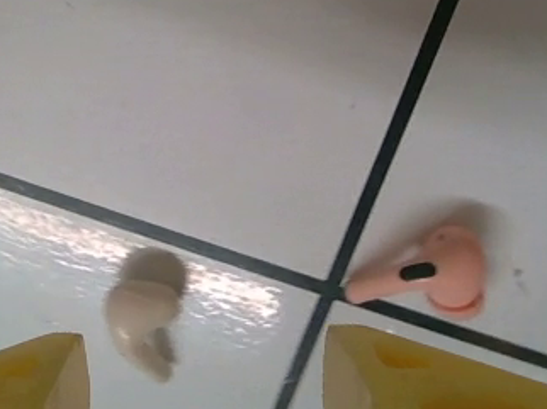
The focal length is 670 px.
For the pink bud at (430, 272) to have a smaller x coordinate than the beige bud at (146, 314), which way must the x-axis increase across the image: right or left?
left
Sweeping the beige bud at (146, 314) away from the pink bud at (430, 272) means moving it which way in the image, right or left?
left
